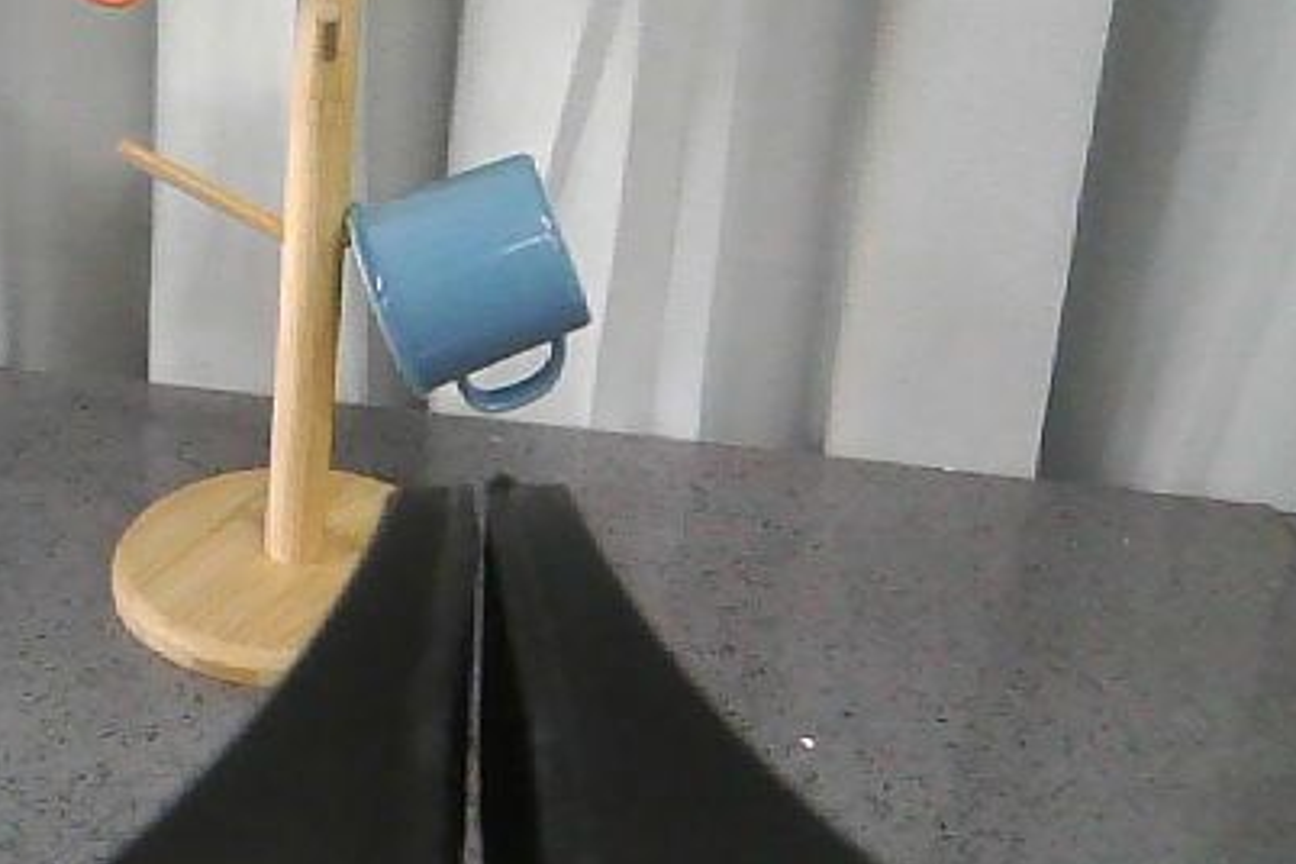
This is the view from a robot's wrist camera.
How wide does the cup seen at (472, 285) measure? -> about 67 mm
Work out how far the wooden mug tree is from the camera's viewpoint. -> about 585 mm
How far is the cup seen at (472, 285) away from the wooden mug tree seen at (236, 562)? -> about 147 mm
